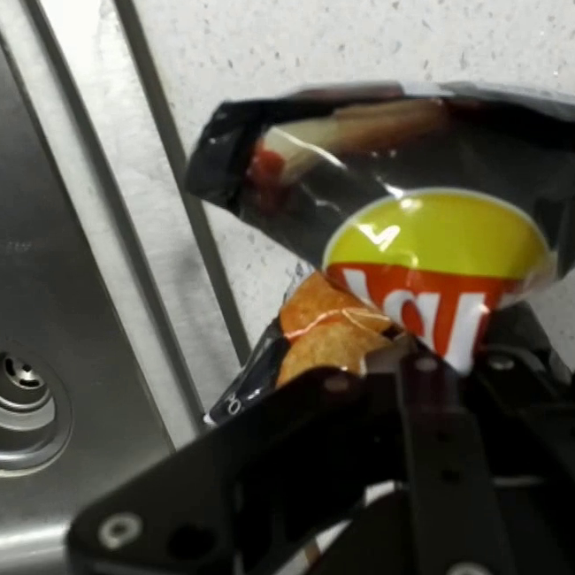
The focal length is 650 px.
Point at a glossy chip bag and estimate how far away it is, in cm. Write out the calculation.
Location: (442, 191)
Endpoints: (427, 346), (489, 87)
Size in the image = sqrt((489 - 427)^2 + (346 - 87)^2) = 266 px
Actual size ≈ 5.4 cm
Depth = focal length * actual size / size in the image = 650 * 5.4 / 266 = 13.2 cm
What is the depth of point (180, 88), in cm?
23.4
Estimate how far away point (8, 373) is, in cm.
46.6
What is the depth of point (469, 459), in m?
0.09
